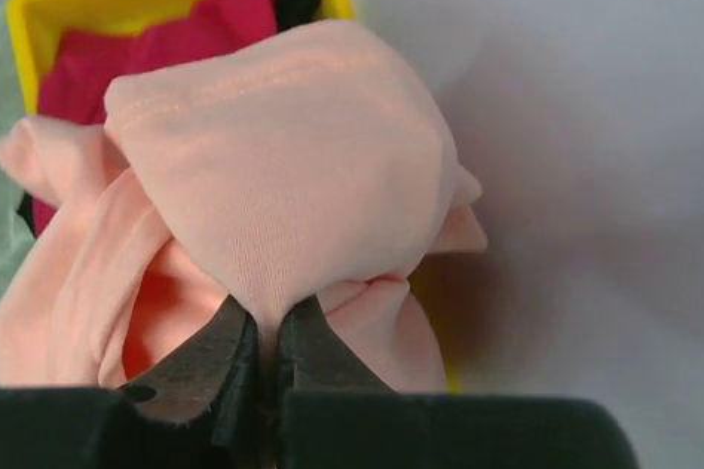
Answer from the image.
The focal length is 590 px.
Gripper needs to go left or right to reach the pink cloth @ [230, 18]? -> left
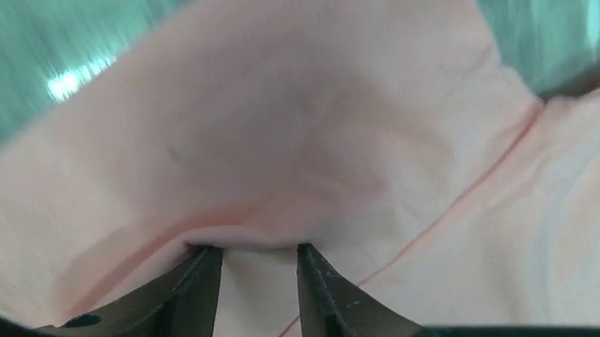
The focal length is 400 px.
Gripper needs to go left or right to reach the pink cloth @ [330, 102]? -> right
